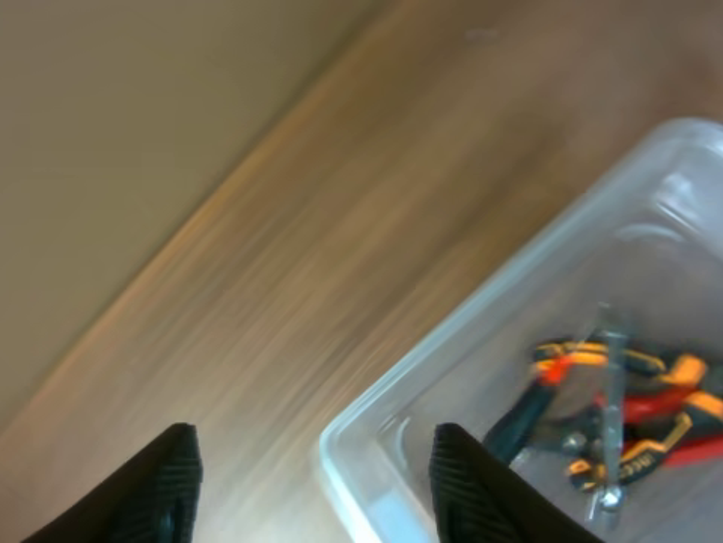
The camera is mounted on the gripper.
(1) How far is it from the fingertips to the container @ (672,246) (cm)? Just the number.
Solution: 37.9
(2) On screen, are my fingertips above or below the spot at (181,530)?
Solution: above
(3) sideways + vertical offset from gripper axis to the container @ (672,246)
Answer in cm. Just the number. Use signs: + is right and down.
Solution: 26.3, 6.9
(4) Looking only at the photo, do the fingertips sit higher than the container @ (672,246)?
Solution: no
